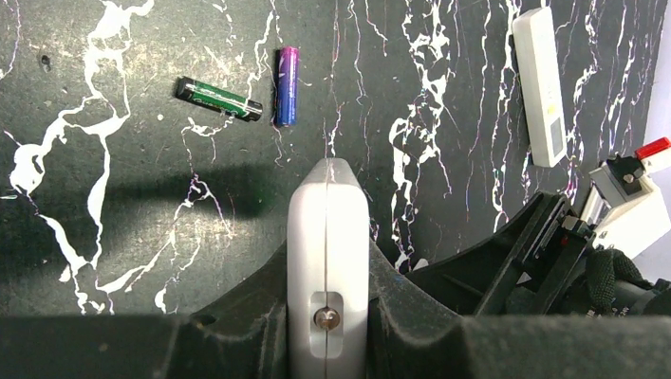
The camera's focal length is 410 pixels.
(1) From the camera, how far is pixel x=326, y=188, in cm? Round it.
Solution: 9 centimetres
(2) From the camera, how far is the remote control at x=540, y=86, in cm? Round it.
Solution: 37 centimetres
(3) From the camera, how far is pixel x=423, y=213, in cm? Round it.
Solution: 33 centimetres
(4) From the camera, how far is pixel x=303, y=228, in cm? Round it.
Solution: 8 centimetres
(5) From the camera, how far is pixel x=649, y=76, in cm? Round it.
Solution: 58 centimetres
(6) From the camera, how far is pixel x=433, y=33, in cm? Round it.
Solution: 30 centimetres
